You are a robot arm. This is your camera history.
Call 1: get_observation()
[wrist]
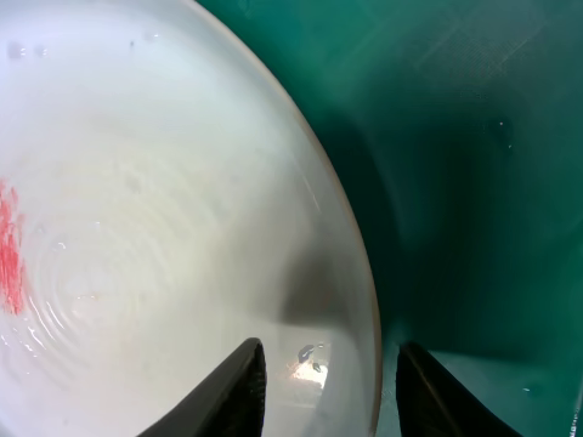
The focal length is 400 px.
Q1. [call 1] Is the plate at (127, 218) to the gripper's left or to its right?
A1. Left, no doubt.

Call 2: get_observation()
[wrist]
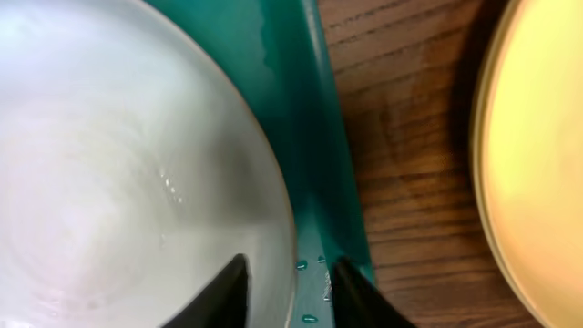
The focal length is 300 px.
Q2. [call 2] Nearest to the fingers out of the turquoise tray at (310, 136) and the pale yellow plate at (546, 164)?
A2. closer: the turquoise tray

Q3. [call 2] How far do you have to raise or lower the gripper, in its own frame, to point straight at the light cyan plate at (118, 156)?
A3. Looks like 2.8 cm up.

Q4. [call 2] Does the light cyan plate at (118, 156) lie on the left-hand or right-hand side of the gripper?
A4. Should be left.

